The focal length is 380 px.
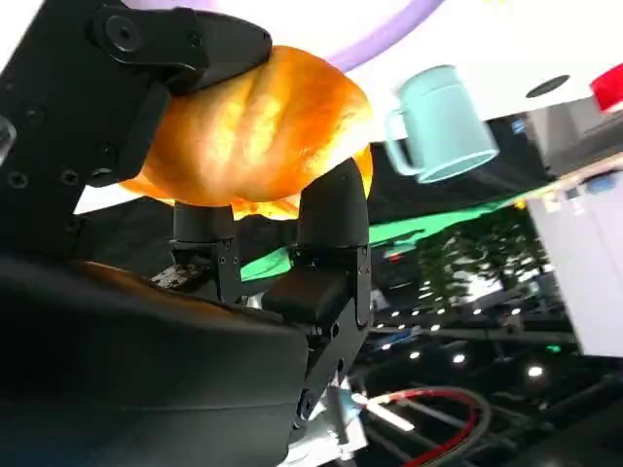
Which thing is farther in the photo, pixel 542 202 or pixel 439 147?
pixel 542 202

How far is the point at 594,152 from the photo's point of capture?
188.4 cm

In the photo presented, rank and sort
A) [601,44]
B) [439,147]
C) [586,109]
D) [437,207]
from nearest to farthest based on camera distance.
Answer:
[439,147] < [601,44] < [437,207] < [586,109]

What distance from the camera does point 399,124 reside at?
0.399 m

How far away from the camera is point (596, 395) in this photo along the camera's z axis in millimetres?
3498

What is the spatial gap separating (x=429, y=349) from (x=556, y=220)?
103.77 inches

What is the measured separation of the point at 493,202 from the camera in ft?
3.089

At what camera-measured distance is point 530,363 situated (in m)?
3.899

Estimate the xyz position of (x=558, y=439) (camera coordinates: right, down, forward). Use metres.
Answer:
(2.015, 1.661, 3.090)

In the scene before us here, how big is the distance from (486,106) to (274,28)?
15.46 inches

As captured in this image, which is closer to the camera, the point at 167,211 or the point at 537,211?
the point at 167,211

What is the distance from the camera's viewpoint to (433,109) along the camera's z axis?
352mm

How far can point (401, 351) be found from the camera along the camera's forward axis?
4.736 m

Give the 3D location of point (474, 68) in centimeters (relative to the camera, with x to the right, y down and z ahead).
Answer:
(16.6, -17.3, 38.7)

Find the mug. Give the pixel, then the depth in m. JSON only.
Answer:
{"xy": [438, 121], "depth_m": 0.349}

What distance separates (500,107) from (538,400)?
13.781 feet

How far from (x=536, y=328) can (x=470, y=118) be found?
4321 mm

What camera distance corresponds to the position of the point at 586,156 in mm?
1899
